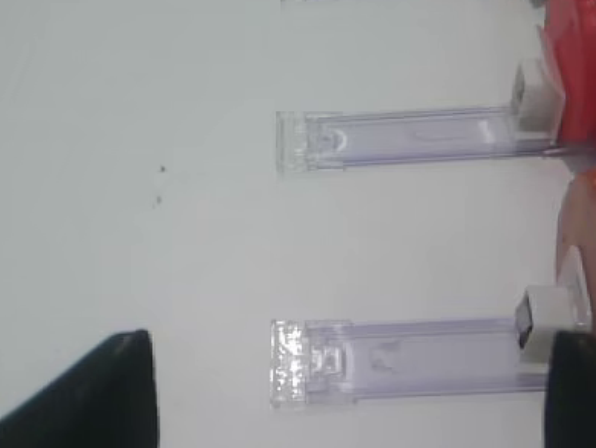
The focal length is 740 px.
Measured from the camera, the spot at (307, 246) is 37.0 cm away.
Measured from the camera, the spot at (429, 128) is 40.1 cm away.
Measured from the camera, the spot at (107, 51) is 46.3 cm away.
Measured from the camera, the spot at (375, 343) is 33.7 cm away.
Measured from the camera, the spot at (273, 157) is 40.2 cm away.
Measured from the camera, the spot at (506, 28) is 43.6 cm away.
